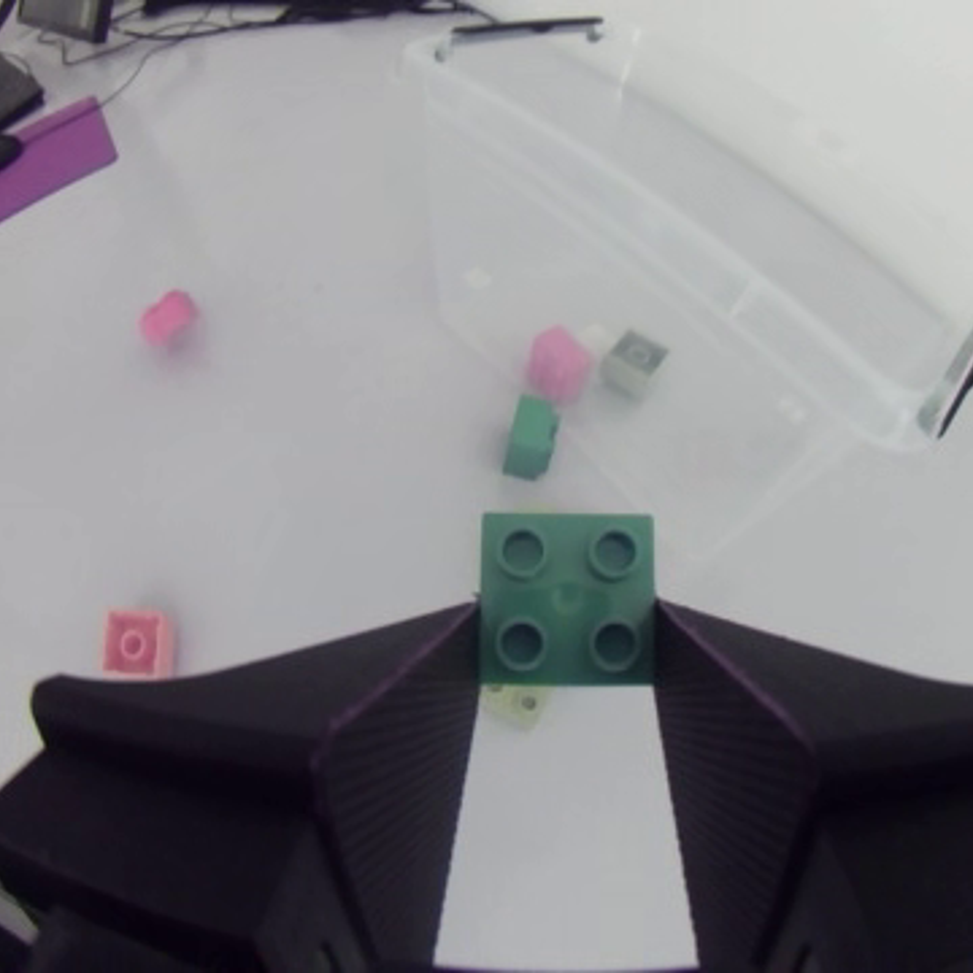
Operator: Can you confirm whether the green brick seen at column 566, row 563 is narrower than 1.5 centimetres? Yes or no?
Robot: no
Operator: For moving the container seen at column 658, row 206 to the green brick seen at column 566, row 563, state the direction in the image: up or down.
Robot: down
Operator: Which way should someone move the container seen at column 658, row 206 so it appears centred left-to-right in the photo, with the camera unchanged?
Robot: left
